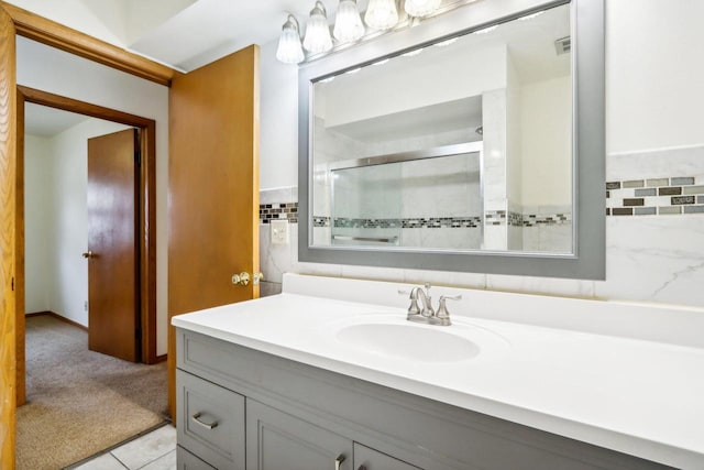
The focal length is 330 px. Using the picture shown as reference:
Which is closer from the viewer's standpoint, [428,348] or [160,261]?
[428,348]

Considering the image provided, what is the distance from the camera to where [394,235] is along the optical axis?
4.36 feet

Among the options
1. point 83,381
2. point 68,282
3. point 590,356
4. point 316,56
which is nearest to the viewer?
point 590,356

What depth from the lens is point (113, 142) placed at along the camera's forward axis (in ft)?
9.33

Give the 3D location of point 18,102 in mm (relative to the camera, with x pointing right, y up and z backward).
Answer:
(-2138, 845, -2139)

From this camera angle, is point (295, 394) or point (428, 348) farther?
point (428, 348)

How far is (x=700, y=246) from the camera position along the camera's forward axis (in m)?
0.82

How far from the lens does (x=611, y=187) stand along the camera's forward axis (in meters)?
0.92

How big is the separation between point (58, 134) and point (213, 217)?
388 cm

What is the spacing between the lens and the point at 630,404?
0.53 metres

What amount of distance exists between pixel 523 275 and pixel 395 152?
663 mm

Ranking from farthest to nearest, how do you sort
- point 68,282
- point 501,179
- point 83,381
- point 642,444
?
point 68,282 → point 83,381 → point 501,179 → point 642,444

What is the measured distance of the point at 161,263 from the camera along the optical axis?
2705 mm

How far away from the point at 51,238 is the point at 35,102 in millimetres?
2682

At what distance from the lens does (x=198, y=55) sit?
1825 millimetres

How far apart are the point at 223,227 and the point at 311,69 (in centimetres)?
83

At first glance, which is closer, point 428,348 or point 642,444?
point 642,444

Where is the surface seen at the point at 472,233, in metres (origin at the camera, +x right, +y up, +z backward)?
(0.41, 0.00, -1.14)

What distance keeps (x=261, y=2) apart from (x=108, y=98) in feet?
6.07

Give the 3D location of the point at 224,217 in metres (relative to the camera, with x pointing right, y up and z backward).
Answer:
(-0.60, 0.08, -1.58)

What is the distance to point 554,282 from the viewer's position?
99 centimetres

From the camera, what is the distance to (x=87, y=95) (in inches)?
95.4

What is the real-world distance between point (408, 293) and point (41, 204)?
514 cm
